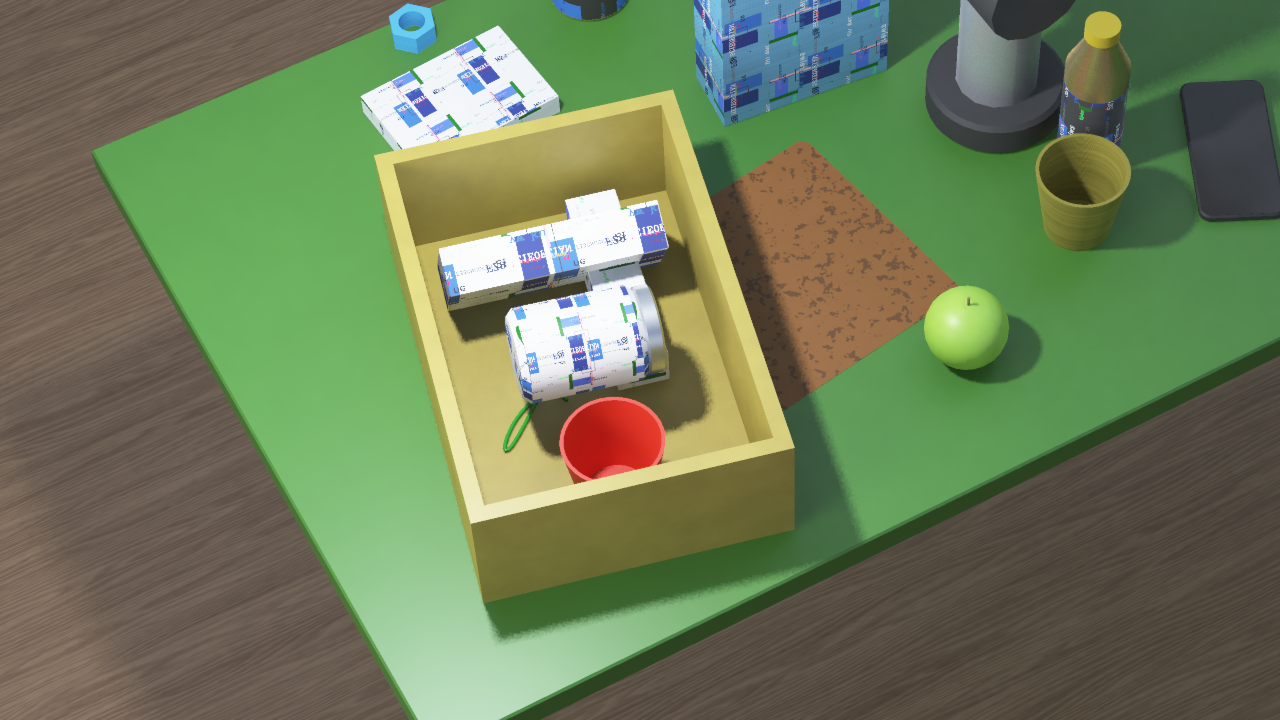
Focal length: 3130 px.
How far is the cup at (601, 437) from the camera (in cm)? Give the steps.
Real span ≈ 8.4 cm
Edge pixels: (560, 447), (661, 424)
Span in pixels = sqrt((661 - 560)^2 + (447 - 424)^2) = 104 px
Distance from the camera = focal length * real span / span in pixels = 3130 * 8.4 / 104 = 252.8 cm
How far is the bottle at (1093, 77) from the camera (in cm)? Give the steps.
Real span ≈ 5.5 cm
Edge pixels: (1064, 73), (1129, 82)
Span in pixels = sqrt((1129 - 1064)^2 + (82 - 73)^2) = 66 px
Distance from the camera = focal length * real span / span in pixels = 3130 * 5.5 / 66 = 260.8 cm
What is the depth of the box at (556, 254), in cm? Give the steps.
Real span ≈ 19.2 cm
Edge pixels: (441, 280), (664, 230)
Span in pixels = sqrt((664 - 441)^2 + (280 - 230)^2) = 229 px
Distance from the camera = focal length * real span / span in pixels = 3130 * 19.2 / 229 = 262.4 cm
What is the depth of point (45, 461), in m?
3.611
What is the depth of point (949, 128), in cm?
276.0
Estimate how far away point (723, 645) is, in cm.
343.4
